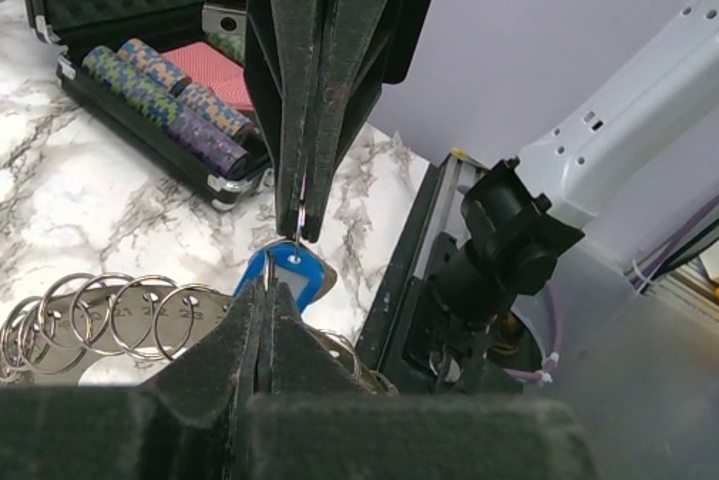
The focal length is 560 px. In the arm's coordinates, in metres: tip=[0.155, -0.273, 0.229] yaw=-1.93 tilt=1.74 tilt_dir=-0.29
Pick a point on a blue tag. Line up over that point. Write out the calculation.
Blue tag: at (298, 268)
Going straight down, the gripper lands: below the image
Gap right in the image: about 0.008 m
Gap up in the image: about 0.013 m
Image right, in the arm's axes = (cos(yaw), sin(yaw)) = (cos(-1.93), sin(-1.93)) = (-0.352, -0.936)
Image up, in the arm's axes = (-sin(yaw), cos(yaw)) = (0.936, -0.352)
Move = gap right * image right + gap up * image up = 0.008 * (-0.352, -0.936) + 0.013 * (0.936, -0.352) = (0.009, -0.012) m
Goal = tip + move = (0.155, -0.273) + (0.009, -0.012) = (0.164, -0.285) m
Length of the move = sqrt(0.009^2 + (-0.012)^2) = 0.015 m
Already lined up (within 0.02 m)? 0.015 < 0.02, so yes
